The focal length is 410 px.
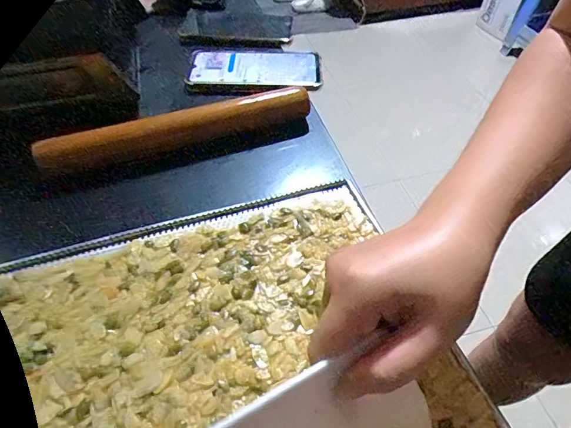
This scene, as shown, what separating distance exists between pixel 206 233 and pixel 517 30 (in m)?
2.143

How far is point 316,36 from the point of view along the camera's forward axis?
2353 millimetres

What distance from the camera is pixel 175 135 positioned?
409 mm

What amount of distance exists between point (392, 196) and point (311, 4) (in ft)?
4.060

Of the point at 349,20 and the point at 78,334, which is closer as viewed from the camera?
the point at 78,334

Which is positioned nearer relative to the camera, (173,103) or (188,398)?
(188,398)

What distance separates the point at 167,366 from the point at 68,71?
1.033 ft

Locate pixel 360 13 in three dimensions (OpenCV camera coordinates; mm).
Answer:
(428, -1142, 2322)

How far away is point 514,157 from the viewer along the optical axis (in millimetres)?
262

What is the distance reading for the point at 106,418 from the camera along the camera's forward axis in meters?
0.260

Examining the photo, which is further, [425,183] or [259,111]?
[425,183]

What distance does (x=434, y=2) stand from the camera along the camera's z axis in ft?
8.097

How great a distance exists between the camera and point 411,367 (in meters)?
0.195

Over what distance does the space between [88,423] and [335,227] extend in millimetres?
230

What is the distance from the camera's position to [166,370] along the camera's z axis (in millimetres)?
279

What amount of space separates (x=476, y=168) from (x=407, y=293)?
0.117 metres

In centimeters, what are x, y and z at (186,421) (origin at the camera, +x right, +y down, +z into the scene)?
(-6.3, 13.1, 25.9)

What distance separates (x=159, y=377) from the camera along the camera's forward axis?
276 millimetres

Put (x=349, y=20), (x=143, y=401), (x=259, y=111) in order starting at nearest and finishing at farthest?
(x=143, y=401)
(x=259, y=111)
(x=349, y=20)

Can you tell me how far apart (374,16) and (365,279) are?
254.1cm

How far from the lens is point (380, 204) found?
8.179 feet

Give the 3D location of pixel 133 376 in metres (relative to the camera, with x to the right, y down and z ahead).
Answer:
(-0.103, 0.110, 0.277)

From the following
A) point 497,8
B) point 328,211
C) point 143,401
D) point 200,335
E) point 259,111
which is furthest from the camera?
point 497,8
